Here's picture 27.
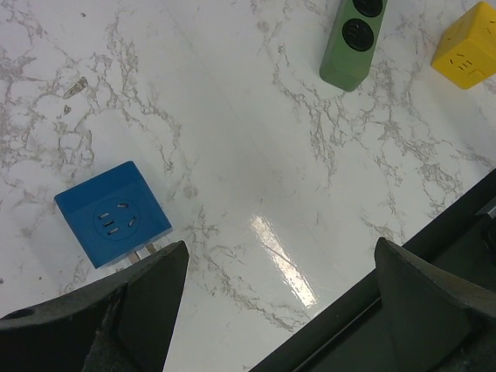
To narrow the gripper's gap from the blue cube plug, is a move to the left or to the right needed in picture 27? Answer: left
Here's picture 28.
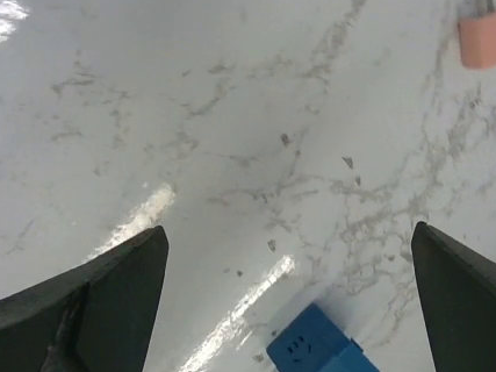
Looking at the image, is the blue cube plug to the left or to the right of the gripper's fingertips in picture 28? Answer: right
